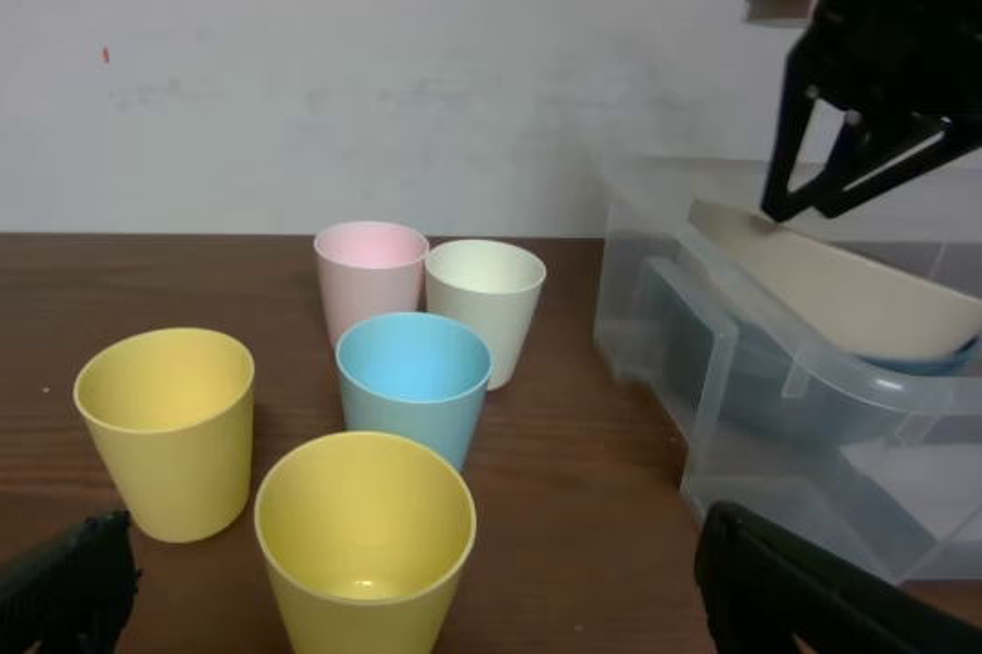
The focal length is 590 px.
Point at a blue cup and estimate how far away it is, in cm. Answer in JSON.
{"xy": [413, 360], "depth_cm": 32.2}
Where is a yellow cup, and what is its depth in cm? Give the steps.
Position in the image: (164, 391)
Opposite edges: (164, 329), (164, 540)
Size in pixels = 540 - 329 = 211 px
Actual size ≈ 10.0 cm
Distance = focal length · actual size / size in pixels = 590 · 10.0 / 211 = 28.0 cm
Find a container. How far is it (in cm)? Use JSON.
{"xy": [833, 442], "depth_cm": 24.1}
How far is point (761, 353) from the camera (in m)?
0.269
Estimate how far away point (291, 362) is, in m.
0.417
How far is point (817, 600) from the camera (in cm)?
6.0
